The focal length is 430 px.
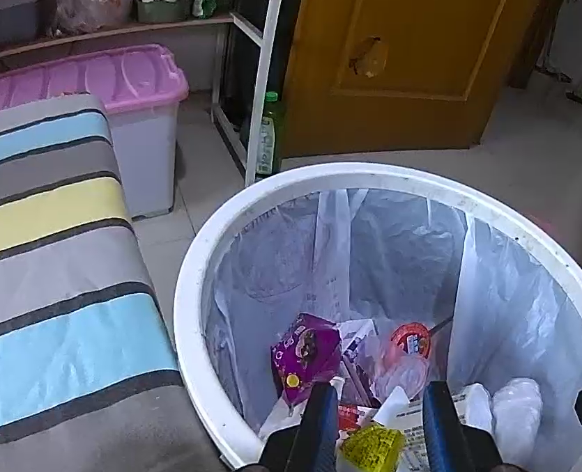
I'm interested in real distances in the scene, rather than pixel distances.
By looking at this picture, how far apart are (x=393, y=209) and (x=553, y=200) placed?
1413mm

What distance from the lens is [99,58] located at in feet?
3.058

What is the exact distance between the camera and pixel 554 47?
7.980ft

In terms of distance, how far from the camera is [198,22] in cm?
101.8

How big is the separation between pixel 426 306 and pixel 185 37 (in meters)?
1.132

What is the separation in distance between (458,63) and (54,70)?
1.176m

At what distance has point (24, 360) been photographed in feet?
0.511

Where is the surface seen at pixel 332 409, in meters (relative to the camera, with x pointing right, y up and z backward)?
(0.010, -0.045, -0.106)

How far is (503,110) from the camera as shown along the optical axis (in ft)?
6.658

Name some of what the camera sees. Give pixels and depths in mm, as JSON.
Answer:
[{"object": "white bin", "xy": [389, 186], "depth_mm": 293}]

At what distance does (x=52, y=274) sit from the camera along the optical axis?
7.62 inches

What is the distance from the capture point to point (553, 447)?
7.09 inches

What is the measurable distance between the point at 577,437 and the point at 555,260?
0.121m

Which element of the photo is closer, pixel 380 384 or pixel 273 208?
pixel 273 208

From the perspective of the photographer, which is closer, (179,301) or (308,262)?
(179,301)

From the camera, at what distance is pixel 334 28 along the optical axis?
103.9 centimetres

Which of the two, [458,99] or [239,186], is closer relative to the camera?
[239,186]

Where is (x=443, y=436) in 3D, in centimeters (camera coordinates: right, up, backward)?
(3.3, -4.5, -8.3)
